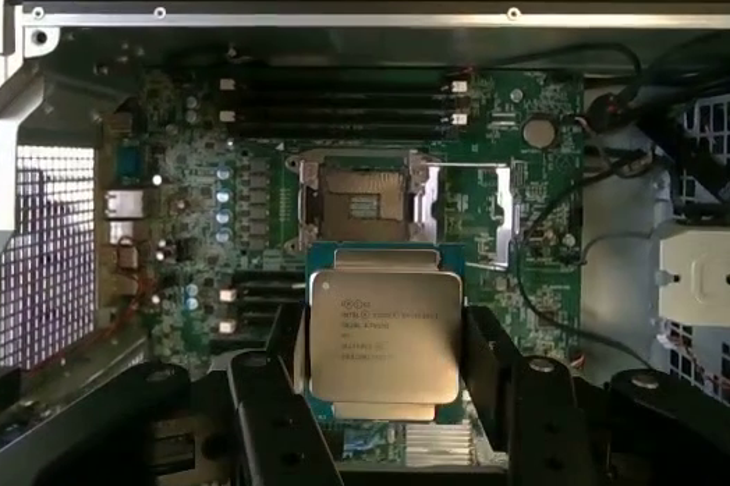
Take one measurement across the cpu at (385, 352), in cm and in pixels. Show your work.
Physical span ≈ 4.4 cm
Edge pixels: (385, 245), (385, 417)
Span in pixels = 417 - 245 = 172 px
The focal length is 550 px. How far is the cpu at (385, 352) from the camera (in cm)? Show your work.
Depth = focal length * physical span / span in pixels = 550 * 4.4 / 172 = 14.1 cm
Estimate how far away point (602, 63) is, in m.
0.335
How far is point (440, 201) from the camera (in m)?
0.360
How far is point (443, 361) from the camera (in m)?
0.140
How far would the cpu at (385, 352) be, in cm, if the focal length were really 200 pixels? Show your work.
Depth = focal length * physical span / span in pixels = 200 * 4.4 / 172 = 5.1 cm
